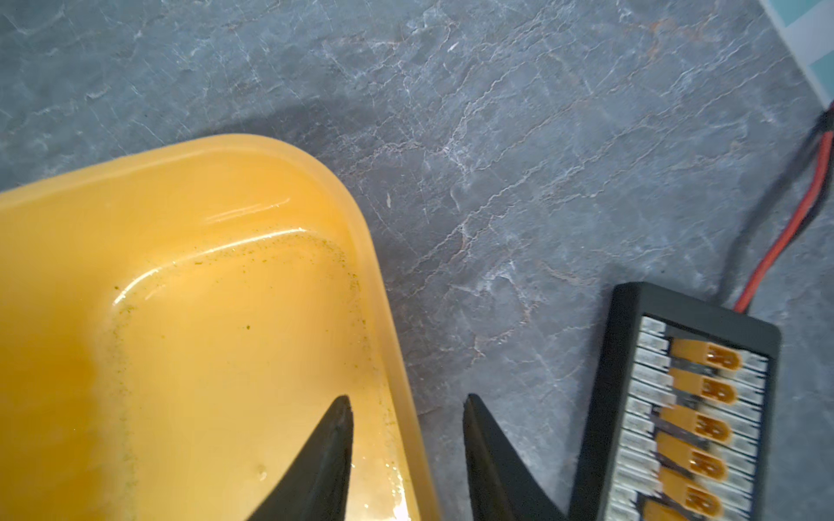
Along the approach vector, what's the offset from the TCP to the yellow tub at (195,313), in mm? 58 millimeters forward.
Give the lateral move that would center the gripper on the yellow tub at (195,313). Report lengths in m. Close to 0.112 meters to the left.
